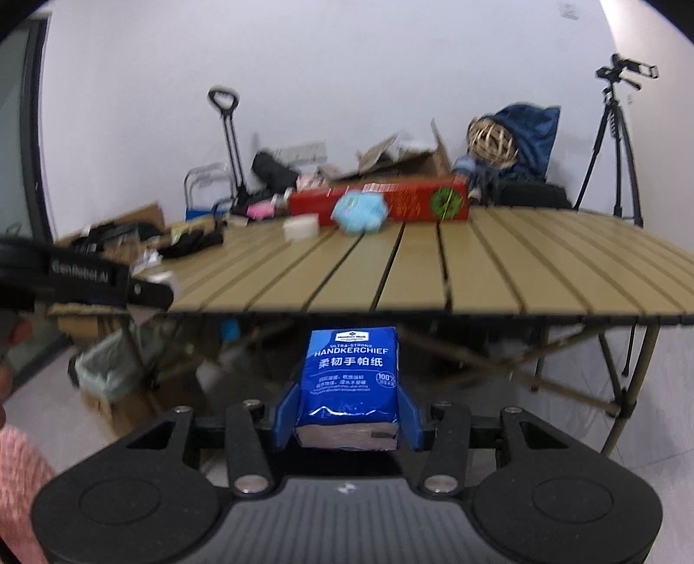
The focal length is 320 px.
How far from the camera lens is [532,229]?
0.45m

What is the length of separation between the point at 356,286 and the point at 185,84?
5.436 feet

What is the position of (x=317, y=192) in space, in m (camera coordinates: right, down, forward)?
(-0.057, -0.223, 0.567)

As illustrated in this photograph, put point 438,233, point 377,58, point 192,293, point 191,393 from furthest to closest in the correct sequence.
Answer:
point 377,58
point 191,393
point 438,233
point 192,293

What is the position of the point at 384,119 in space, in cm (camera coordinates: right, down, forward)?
(14.4, -78.4, 113.5)

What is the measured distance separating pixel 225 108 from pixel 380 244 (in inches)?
40.30

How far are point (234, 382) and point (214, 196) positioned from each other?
94.2cm

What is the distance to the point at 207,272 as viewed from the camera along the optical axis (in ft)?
1.43

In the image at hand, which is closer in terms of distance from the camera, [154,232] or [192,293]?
[192,293]

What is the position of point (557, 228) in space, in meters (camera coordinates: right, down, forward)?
(0.352, -0.143, 0.448)

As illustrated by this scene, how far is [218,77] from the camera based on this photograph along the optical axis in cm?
114.4

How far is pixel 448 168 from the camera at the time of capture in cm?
88.4

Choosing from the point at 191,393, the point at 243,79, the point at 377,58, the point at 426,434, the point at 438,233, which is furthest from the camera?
the point at 243,79

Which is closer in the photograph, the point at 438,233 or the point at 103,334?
the point at 438,233

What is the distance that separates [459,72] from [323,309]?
1277mm

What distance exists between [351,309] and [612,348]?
1158mm

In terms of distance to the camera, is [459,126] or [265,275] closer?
[265,275]

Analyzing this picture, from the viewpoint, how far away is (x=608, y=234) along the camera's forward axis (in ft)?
1.34

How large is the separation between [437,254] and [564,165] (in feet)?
3.86

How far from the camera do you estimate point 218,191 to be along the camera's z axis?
141.3 cm

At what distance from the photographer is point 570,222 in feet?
1.63

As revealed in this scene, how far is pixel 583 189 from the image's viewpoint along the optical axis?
892mm

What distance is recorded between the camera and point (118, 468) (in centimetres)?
5.1
